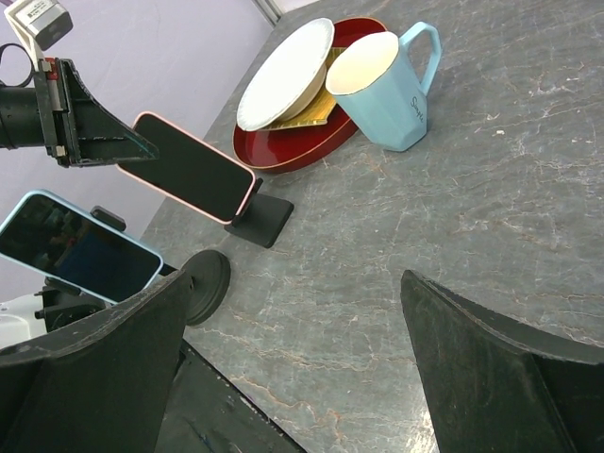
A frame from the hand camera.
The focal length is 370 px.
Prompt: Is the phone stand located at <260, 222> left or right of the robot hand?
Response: left

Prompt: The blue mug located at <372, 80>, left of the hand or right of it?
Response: right

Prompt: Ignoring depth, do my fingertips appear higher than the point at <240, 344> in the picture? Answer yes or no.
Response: yes

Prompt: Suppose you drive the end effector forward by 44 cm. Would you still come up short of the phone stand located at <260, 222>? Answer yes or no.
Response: no

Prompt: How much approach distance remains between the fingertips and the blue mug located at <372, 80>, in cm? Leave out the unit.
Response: 24.5

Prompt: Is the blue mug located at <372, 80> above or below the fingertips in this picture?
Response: above

